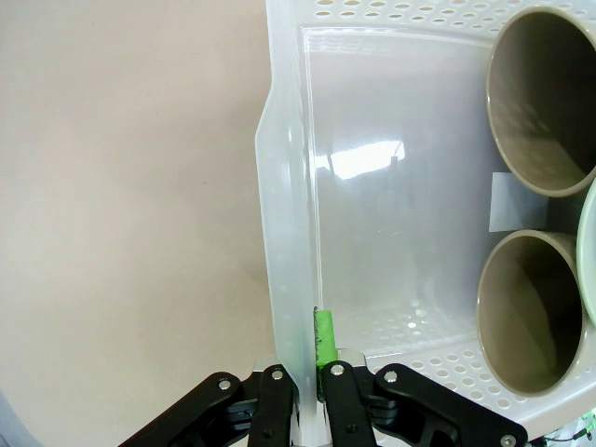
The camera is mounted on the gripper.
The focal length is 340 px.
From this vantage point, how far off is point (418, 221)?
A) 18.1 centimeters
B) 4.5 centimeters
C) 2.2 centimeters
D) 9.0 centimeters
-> A)
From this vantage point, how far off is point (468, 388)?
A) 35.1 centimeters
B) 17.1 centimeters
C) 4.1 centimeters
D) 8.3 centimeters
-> B)
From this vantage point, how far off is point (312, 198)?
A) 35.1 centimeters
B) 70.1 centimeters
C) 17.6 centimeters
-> C)
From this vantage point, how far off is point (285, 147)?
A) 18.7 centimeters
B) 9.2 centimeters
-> B)
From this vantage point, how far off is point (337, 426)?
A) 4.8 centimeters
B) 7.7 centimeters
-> B)
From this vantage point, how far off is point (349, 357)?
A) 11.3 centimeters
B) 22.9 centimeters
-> A)
